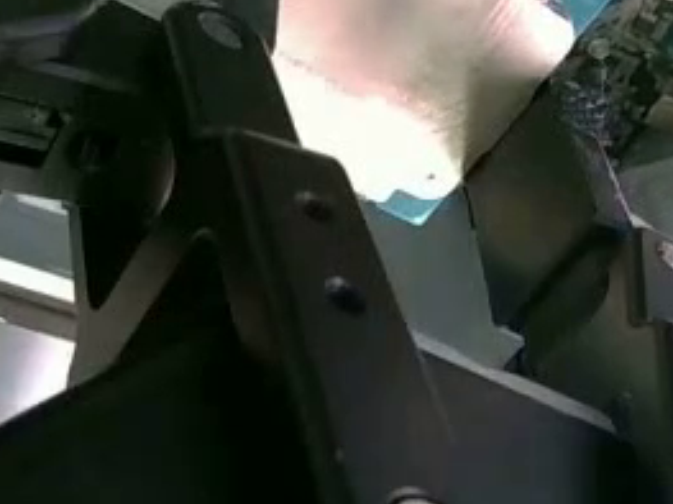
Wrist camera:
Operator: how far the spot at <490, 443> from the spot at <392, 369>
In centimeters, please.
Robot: It comes to 1.4 cm.
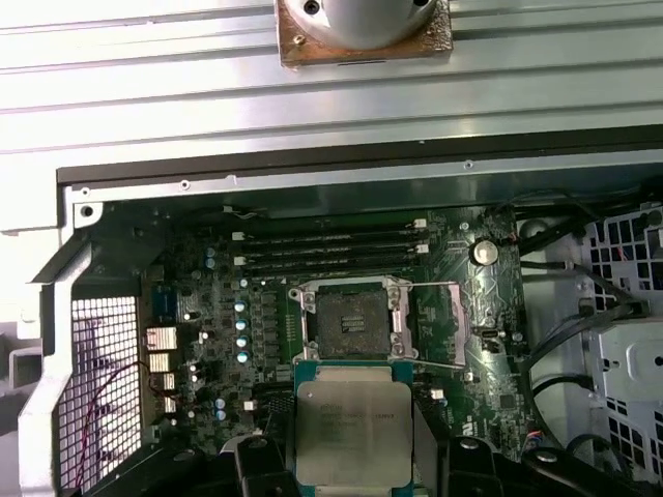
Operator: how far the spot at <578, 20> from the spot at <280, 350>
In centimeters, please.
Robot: It comes to 39.8 cm.
